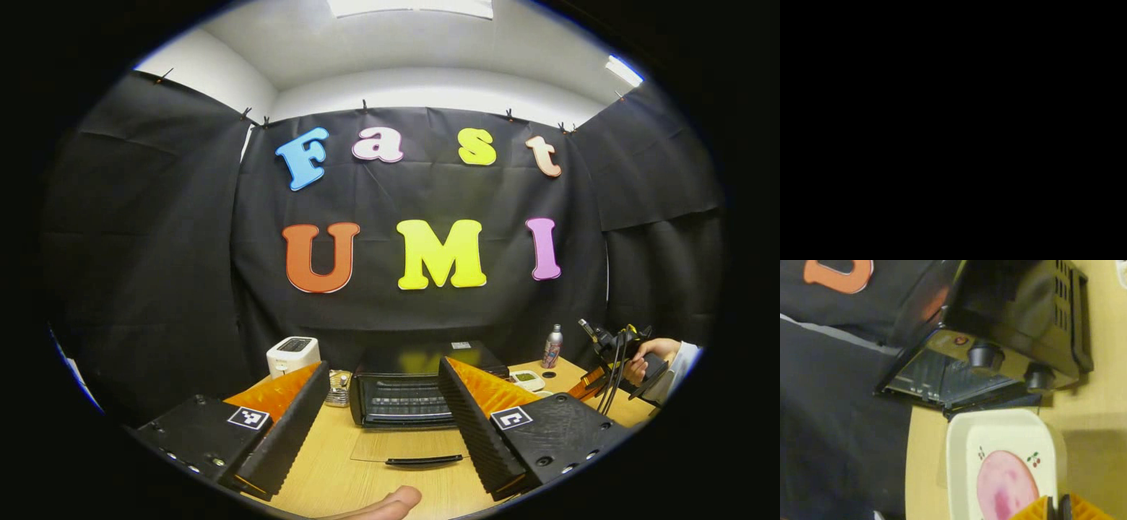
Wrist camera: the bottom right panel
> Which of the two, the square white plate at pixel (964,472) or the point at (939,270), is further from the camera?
the point at (939,270)
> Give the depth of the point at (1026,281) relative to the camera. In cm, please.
Looks like 25.5 centimetres.
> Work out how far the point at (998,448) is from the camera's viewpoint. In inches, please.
I'd estimate 7.9 inches.
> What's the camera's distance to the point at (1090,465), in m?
It's roughly 0.249 metres from the lens.
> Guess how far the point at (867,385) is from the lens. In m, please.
Maybe 1.096 metres.
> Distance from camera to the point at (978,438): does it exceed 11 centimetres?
yes
